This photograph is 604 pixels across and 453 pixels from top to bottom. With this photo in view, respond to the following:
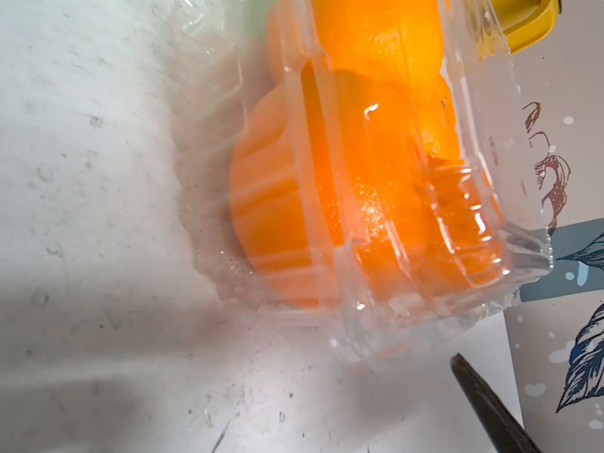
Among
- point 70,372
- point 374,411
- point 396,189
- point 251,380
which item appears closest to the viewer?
point 70,372

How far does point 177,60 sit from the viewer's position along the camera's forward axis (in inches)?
5.96

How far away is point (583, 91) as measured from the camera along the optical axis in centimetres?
56.9

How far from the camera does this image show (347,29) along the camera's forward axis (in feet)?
0.417

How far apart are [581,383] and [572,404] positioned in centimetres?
2.9

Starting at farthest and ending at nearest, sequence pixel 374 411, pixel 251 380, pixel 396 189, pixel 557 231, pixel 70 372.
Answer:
pixel 557 231
pixel 374 411
pixel 251 380
pixel 396 189
pixel 70 372

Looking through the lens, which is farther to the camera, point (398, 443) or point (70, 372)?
point (398, 443)

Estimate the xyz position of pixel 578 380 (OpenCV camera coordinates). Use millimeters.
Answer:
(361, 188, 543)

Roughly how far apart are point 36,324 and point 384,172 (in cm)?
9.3

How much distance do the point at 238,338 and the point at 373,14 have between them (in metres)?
0.105

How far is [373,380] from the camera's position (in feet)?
0.734

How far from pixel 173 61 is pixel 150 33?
1.0cm

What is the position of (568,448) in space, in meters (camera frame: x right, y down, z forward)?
(0.351, 0.274, 0.542)

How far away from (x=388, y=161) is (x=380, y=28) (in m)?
0.036

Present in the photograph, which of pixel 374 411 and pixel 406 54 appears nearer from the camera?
pixel 406 54

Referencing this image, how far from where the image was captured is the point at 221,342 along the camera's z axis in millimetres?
143

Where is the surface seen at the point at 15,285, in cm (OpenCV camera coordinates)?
(-6.2, 1.2, 9.7)

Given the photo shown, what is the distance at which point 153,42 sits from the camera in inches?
5.68

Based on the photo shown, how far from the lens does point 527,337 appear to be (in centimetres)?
58.6

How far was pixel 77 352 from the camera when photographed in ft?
0.344

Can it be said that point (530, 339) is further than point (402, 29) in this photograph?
Yes

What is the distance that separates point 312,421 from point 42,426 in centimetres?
10.5

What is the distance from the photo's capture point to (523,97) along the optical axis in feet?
2.022
